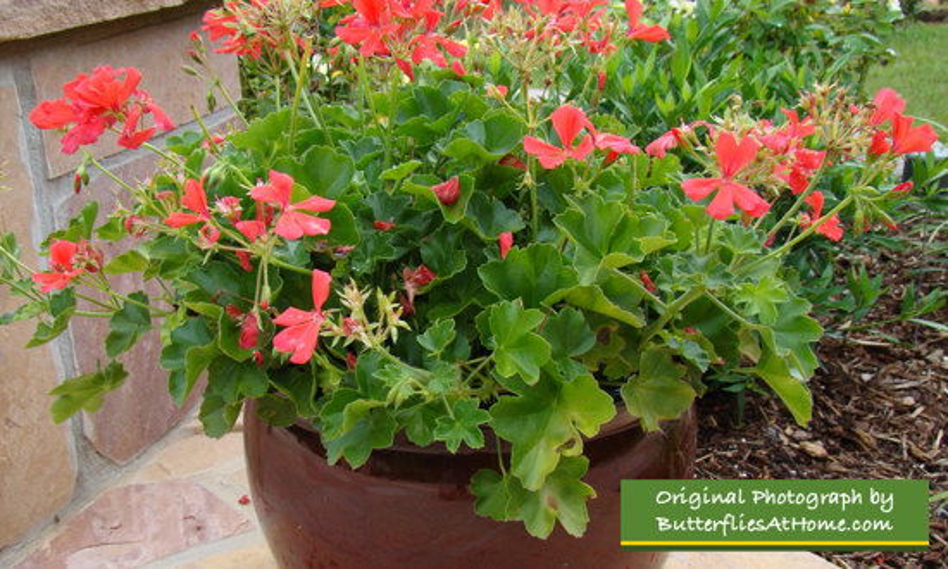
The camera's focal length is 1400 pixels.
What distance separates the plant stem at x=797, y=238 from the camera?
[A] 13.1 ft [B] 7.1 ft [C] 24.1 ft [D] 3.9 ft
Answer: D
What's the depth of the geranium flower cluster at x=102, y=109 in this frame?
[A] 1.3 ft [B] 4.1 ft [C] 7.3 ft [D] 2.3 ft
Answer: B
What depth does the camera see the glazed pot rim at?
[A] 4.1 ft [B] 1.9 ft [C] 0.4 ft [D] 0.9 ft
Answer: A
